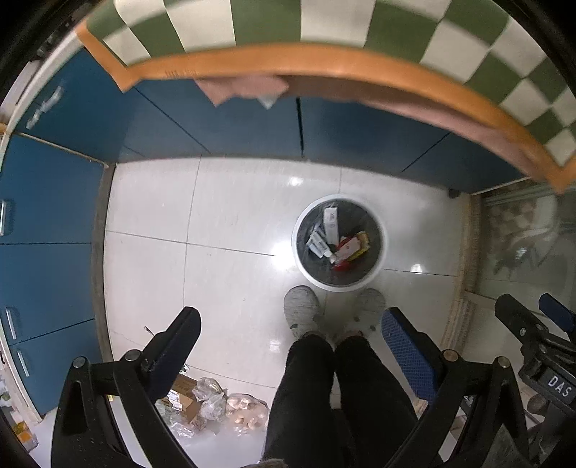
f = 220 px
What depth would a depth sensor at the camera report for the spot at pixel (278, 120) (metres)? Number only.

0.452

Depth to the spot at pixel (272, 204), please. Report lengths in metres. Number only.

0.804

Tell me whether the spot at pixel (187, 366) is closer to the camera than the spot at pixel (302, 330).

no

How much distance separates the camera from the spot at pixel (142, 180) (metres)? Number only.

0.860

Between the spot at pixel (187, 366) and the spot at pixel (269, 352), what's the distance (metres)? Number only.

0.423

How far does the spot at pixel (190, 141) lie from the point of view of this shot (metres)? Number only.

0.602

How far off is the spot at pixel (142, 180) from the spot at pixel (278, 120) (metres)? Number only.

0.793

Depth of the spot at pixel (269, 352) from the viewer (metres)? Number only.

0.804

